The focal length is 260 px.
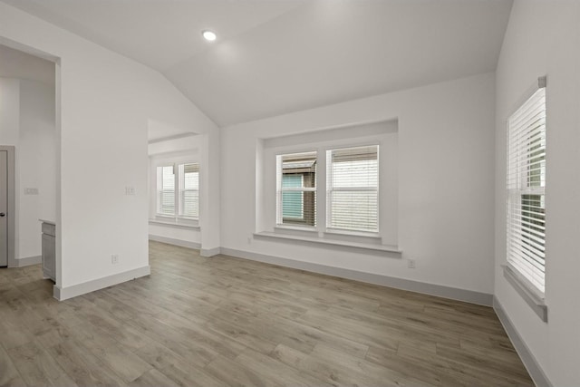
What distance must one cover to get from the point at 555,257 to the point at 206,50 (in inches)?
166

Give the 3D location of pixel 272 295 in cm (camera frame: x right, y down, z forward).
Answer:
(-22, 129, 323)

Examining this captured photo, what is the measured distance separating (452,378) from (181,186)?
624 cm

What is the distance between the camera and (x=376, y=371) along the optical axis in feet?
6.11

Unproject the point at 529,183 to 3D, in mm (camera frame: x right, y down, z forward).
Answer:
(1955, -81, 2088)

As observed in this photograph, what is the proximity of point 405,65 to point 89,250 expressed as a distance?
15.3 feet

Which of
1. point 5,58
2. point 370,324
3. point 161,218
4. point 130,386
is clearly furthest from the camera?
point 161,218

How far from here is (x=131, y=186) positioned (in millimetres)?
3842

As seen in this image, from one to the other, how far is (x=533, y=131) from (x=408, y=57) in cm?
156

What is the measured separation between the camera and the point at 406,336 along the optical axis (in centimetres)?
230

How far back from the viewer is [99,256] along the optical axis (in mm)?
3482

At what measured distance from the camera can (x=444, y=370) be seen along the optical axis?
187cm

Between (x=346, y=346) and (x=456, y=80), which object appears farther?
(x=456, y=80)

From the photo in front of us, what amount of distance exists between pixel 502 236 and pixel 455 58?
1.97 meters

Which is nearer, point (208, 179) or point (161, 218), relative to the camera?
point (208, 179)

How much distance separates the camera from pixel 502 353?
2.06m

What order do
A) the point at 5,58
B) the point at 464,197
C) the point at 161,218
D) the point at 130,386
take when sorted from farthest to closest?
the point at 161,218
the point at 5,58
the point at 464,197
the point at 130,386

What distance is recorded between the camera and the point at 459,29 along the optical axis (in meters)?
2.57

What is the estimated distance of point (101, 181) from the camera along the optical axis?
3504 mm

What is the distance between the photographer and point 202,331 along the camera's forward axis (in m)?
2.39

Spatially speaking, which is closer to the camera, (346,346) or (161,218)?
(346,346)

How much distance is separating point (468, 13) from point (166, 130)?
523 centimetres

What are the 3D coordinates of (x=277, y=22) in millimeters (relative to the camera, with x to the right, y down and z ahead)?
(-142, -1993, 2979)
